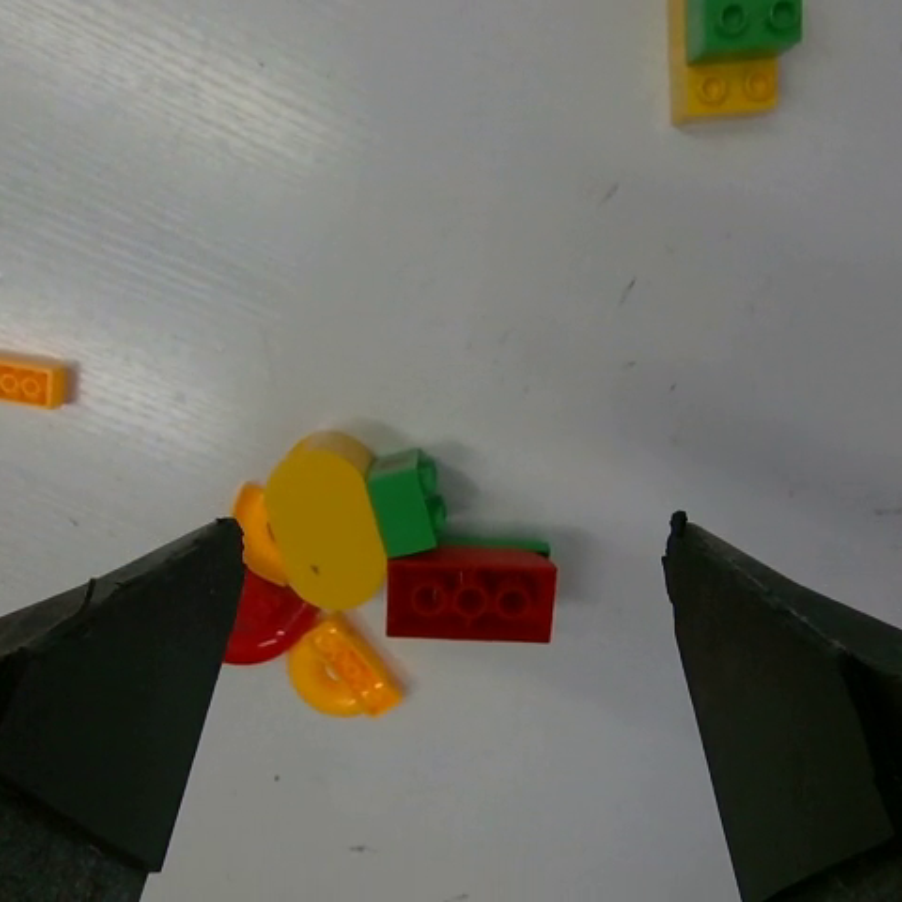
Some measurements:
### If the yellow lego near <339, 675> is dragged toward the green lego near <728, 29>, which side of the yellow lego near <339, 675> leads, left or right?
Right.

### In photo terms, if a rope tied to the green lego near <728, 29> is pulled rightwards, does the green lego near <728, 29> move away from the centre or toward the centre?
Away from the centre.

